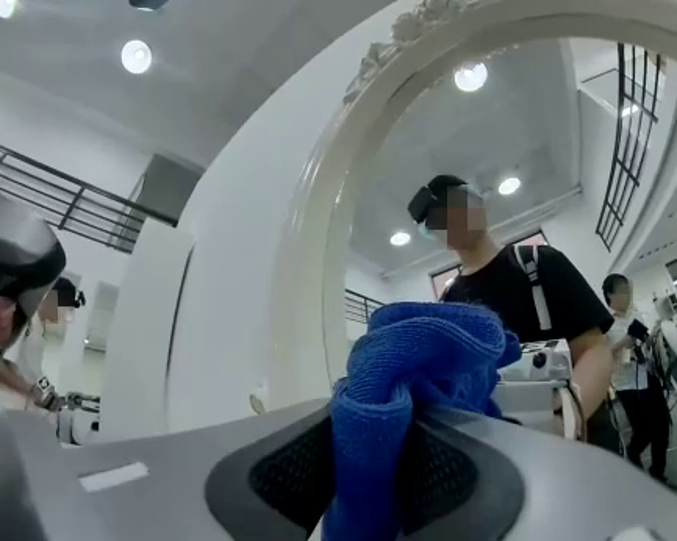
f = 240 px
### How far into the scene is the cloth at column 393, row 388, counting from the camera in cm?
Approximately 8.3 cm.

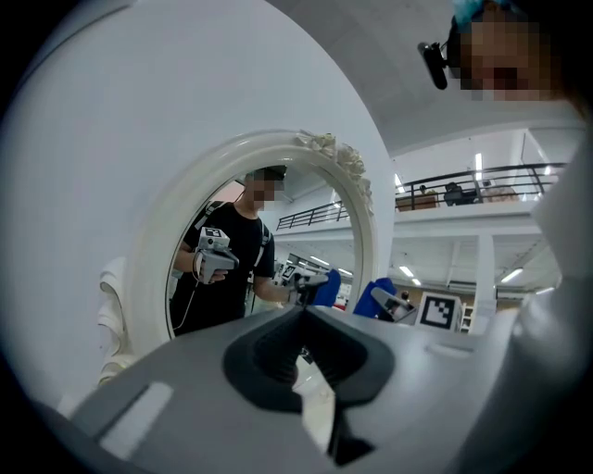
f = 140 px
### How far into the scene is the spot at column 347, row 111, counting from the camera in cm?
Approximately 43.4 cm.

